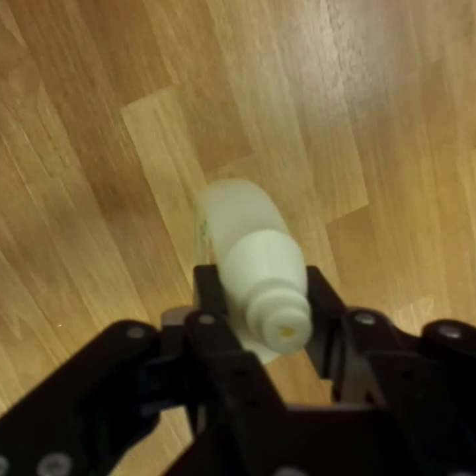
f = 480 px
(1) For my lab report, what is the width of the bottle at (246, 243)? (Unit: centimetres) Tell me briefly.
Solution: The width across the bottle at (246, 243) works out to 2.8 cm.
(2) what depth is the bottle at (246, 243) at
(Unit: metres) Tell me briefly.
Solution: Relative to the camera, the bottle at (246, 243) sits at a depth of 0.157 m.
